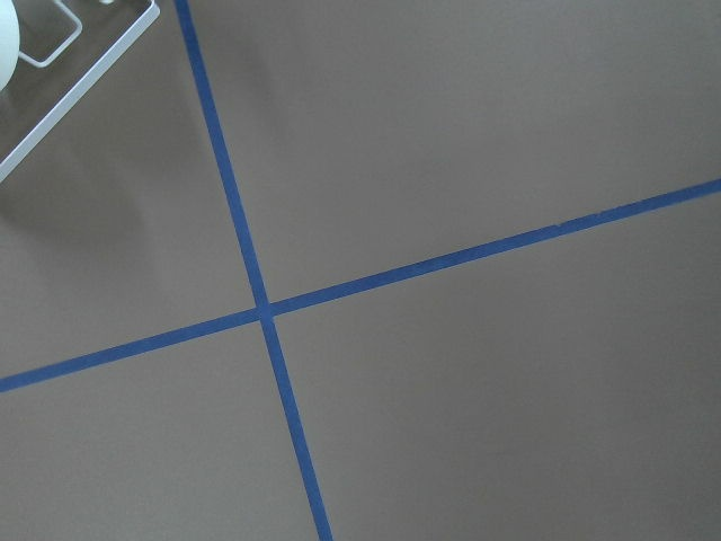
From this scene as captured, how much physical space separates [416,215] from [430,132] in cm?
6.4

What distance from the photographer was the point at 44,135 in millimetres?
382

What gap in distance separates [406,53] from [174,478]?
0.36 metres

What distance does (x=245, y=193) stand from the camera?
0.39 metres

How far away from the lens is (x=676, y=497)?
0.40 m

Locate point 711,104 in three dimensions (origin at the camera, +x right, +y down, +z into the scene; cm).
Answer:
(27.3, -13.2, 40.5)

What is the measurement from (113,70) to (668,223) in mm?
434

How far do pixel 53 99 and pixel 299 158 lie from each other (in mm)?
183

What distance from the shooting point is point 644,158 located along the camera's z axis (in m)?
0.40

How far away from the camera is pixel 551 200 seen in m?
0.40

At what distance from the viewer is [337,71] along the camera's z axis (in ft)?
1.29

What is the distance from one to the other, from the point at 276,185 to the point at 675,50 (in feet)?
1.07

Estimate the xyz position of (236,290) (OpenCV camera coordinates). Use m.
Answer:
(-0.093, 0.012, 0.389)

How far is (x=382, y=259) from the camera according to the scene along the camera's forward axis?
1.293ft

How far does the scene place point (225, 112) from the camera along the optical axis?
38.9cm

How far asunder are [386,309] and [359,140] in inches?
5.06

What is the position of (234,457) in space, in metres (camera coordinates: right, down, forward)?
(-0.094, 0.136, 0.390)

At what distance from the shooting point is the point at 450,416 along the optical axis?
15.61 inches
